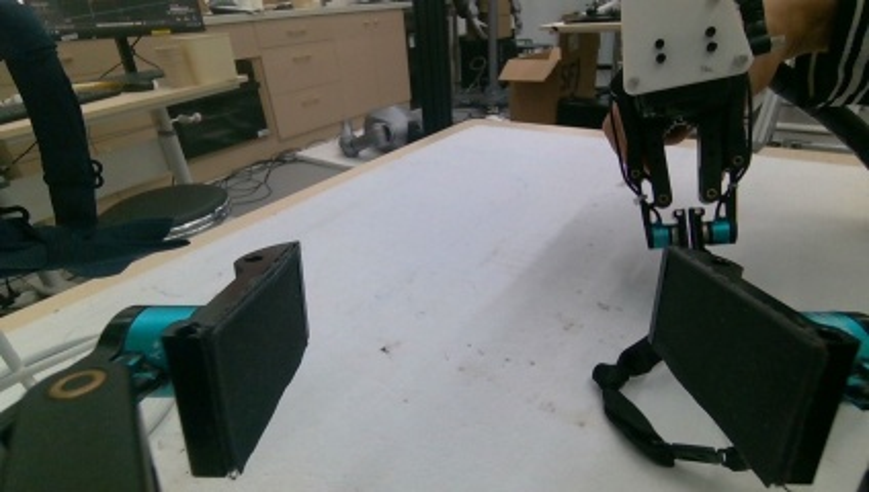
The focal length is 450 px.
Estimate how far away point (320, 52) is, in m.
2.95
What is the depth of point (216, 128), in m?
2.59
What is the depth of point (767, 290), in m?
0.30
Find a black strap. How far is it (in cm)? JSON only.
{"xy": [638, 359], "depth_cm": 23.2}
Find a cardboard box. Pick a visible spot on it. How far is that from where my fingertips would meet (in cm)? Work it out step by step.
Where the fingertips would meet: pixel (472, 275), depth ≈ 11.4 cm
Cardboard box: pixel (554, 74), depth ≈ 220.8 cm
Forward = object depth - fingertip depth = 220.8 - 11.4 = 209.4 cm
Right of the fingertips ≈ 58.6 cm
Down from the fingertips ≈ -85.8 cm
Straight-line distance = √(forward² + right² + down²) = √(209.4² + 58.6² + (-85.8)²) = 233.8 cm
